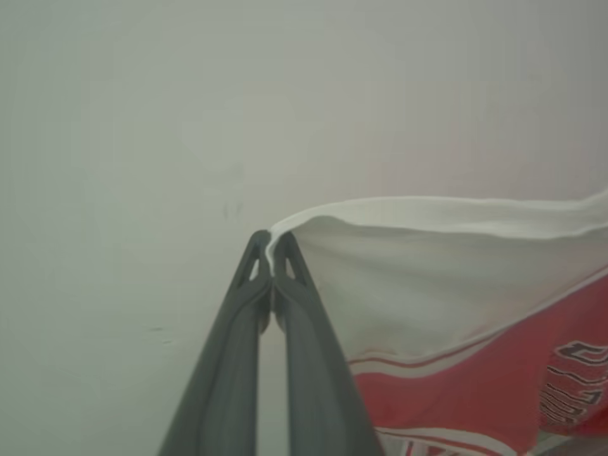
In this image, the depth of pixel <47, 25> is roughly 22.0 cm.
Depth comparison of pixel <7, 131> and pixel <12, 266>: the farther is pixel <12, 266>.
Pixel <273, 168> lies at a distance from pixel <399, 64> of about 13.2 cm.
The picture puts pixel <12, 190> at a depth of 23.7 cm.
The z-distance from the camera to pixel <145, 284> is 28.2 cm.
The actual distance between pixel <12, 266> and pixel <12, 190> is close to 7.3 cm.
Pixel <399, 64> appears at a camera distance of 24.9 cm.
